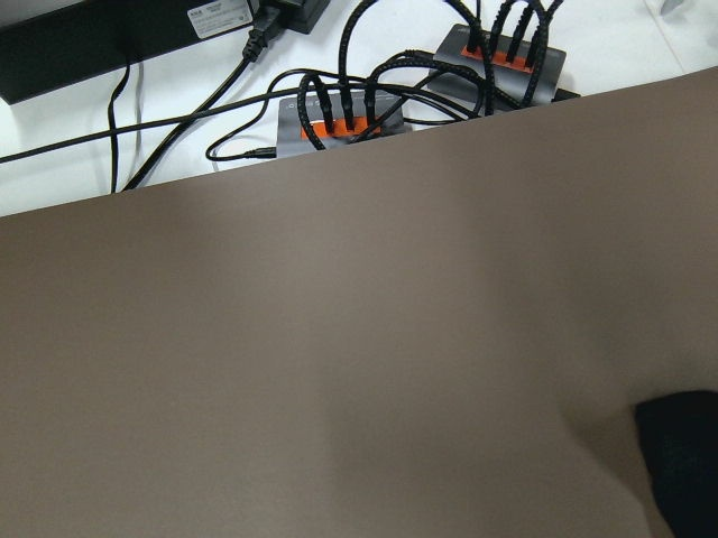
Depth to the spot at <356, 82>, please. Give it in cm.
39.0 cm
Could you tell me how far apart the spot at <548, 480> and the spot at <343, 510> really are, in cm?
9.8 cm
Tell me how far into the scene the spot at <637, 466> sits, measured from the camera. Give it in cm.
24.6 cm
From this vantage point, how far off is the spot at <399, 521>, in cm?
24.5 cm
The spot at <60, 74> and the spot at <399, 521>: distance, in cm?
45.9 cm
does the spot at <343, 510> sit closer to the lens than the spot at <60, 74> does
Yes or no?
Yes
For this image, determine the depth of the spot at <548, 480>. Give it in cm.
24.7 cm
